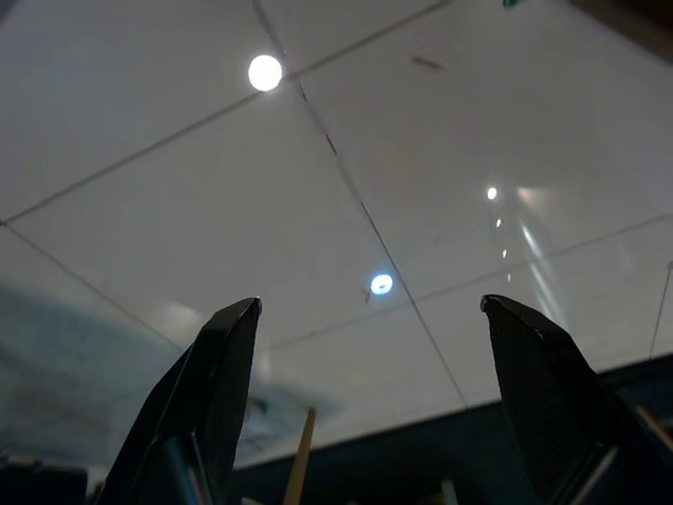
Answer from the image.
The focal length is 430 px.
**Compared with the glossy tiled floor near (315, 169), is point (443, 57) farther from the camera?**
no

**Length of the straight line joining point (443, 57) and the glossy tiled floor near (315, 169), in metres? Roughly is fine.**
0.27 m

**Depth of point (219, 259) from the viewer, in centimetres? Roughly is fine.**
85 cm

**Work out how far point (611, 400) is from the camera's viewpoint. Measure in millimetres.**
71 mm

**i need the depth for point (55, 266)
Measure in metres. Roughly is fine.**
0.83 m

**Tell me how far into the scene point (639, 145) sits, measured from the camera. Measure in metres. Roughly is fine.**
0.79 m

